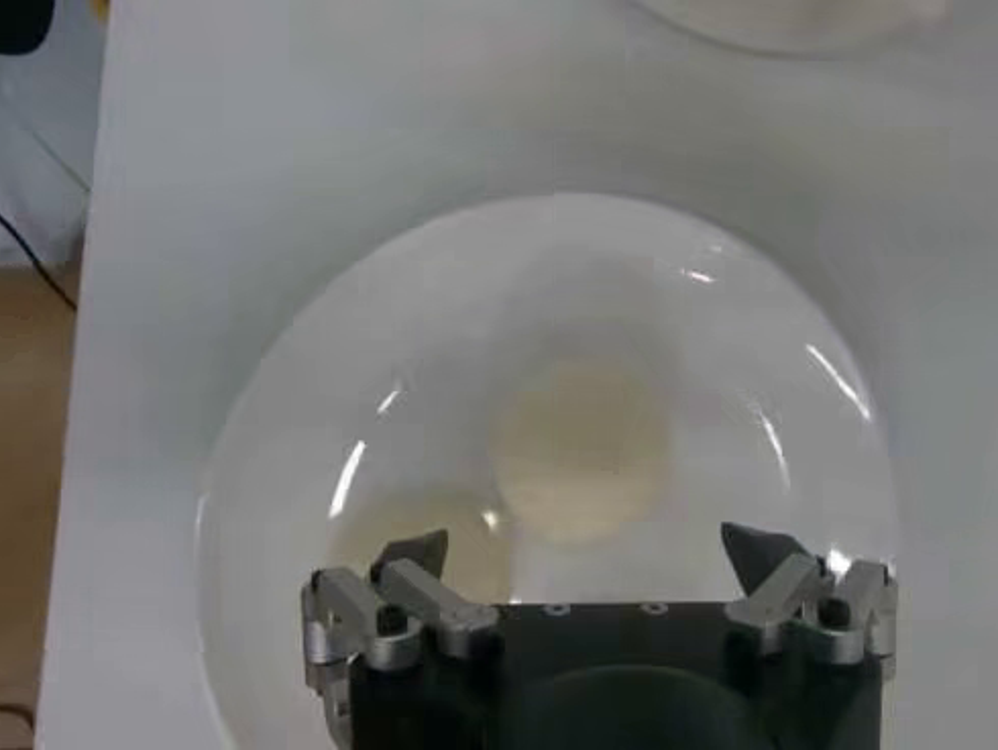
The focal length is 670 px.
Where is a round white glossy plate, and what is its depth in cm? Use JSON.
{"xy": [310, 449], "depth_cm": 27.6}
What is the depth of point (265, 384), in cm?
26.3
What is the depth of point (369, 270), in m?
0.269
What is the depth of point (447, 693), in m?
0.139
